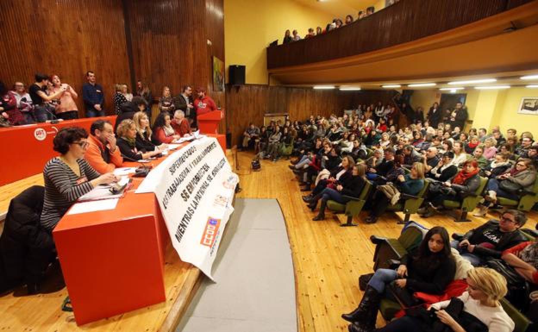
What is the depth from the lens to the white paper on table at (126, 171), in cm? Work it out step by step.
Opposite edges: (113, 171), (136, 169)
Physical span across the view ≈ 23.4 cm
Apparent span = √((136 - 113)² + (171 - 169)²) = 23 px
Focal length ≈ 250 px
Depth = focal length · physical span / apparent span = 250 · 23.4 / 23 = 254.3 cm
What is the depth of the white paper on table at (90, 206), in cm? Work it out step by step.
Opposite edges: (70, 209), (117, 203)
Physical span across the view ≈ 31.9 cm
Apparent span = √((117 - 70)² + (209 - 203)²) = 47 px
Depth = focal length · physical span / apparent span = 250 · 31.9 / 47 = 169.7 cm
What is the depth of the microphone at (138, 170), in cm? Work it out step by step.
Opposite edges: (122, 158), (149, 158)
Physical span across the view ≈ 25.3 cm
Apparent span = 149 - 122 = 27 px
Depth = focal length · physical span / apparent span = 250 · 25.3 / 27 = 234.3 cm
